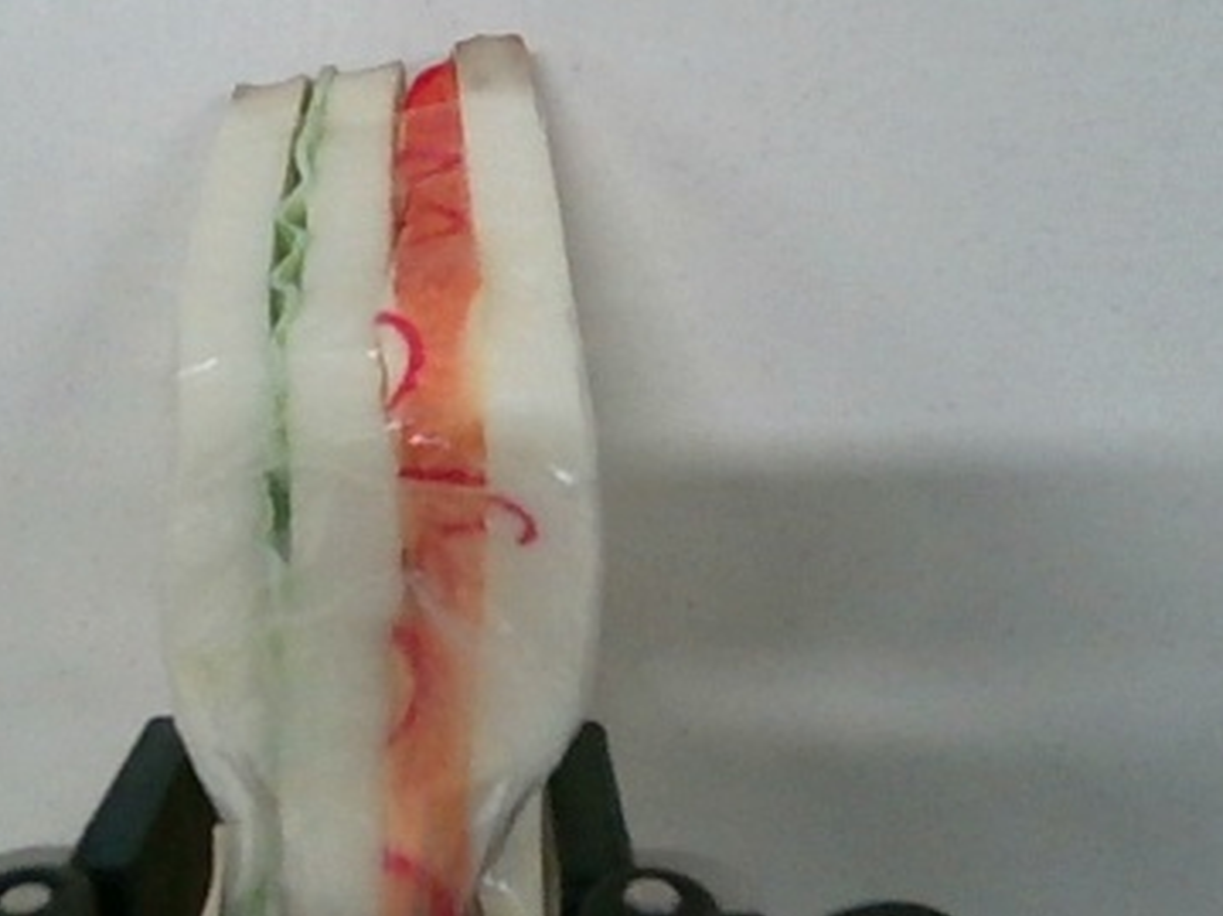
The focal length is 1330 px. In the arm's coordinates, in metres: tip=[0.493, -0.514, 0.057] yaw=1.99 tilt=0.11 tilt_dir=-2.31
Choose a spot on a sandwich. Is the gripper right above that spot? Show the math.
Sandwich: pixel (386, 549)
Spot straight below the gripper: (381, 784)
Gap right in the picture ≈ 0.004 m
Gap up in the picture ≈ 0.034 m
Picture right, in the arm's axes = (cos(yaw), sin(yaw)) = (cos(1.99), sin(1.99)) = (-0.407, 0.913)
Picture up, in the arm's axes = (-sin(yaw), cos(yaw)) = (-0.913, -0.407)
Move = gap right × picture right + gap up × picture up = 0.004 × (-0.407, 0.913) + 0.034 × (-0.913, -0.407) = (-0.033, -0.010) m
Goal = tip + move = (0.493, -0.514) + (-0.033, -0.010) = (0.460, -0.524) m
Length of the move = √((-0.033)² + (-0.010)²) = 0.034 m
Lined up (within 0.02 m)? 0.034 ≥ 0.02, so no
